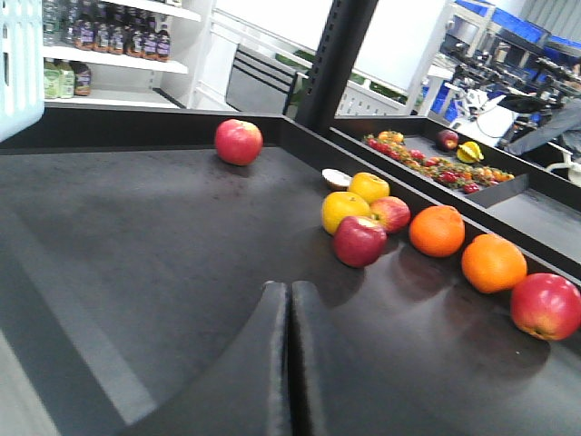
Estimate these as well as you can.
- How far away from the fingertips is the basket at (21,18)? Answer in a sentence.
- From the fingertips, the distance to the basket at (21,18) comes to 0.353 m.
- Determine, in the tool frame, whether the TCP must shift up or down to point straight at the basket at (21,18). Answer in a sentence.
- To aim directly at the basket at (21,18), the end effector must shift, in its own frame, up.
